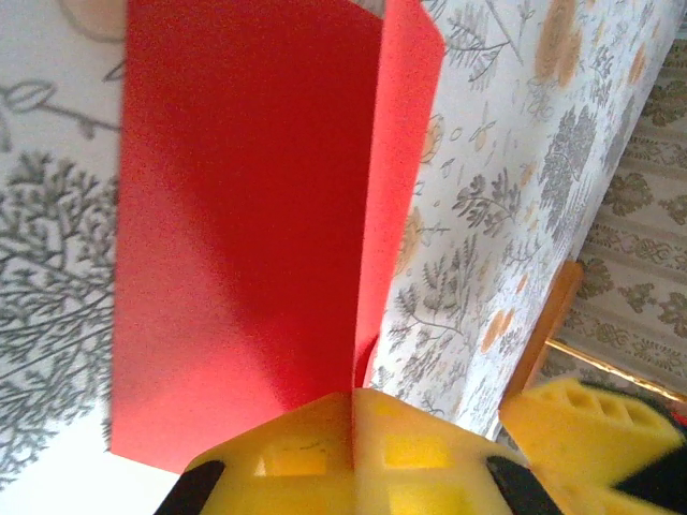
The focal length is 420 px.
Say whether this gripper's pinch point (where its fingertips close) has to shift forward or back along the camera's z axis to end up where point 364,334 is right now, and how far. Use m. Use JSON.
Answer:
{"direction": "forward", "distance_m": 0.050}

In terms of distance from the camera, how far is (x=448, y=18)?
0.13 meters

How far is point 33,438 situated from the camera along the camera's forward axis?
0.07m

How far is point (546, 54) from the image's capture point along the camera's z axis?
205 millimetres

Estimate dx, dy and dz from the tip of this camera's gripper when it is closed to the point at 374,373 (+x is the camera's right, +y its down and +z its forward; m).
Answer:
(0.010, 0.017, 0.090)

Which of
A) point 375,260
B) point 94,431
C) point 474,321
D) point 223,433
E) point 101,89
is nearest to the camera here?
point 101,89

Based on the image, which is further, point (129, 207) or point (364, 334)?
point (364, 334)

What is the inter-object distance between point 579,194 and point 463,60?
347 mm

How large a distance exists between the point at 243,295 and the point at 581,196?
1.477 feet

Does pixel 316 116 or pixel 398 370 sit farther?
pixel 398 370

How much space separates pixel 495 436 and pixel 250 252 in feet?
2.19

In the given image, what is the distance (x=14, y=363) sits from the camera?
0.220 feet

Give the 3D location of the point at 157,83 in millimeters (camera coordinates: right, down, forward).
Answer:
(-31, -28, 67)

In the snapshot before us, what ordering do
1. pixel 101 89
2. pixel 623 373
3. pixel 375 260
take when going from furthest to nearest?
pixel 623 373
pixel 375 260
pixel 101 89

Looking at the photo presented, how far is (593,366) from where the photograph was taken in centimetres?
64.9

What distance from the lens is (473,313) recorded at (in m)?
0.28

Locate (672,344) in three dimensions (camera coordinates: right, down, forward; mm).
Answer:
(476, 127, 605)

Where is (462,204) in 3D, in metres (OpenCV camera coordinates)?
(0.052, -0.024, 0.189)

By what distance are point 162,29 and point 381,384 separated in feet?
0.55

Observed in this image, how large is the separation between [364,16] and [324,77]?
1.7 centimetres

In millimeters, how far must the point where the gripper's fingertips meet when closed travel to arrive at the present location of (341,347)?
28

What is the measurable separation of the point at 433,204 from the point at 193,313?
107mm

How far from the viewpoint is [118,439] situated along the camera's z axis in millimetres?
88

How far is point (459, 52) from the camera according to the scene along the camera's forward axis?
139 mm

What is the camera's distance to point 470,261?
0.23m

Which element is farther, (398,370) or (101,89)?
(398,370)

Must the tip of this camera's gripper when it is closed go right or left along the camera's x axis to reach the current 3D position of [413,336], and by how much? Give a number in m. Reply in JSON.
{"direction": "right", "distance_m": 0.031}
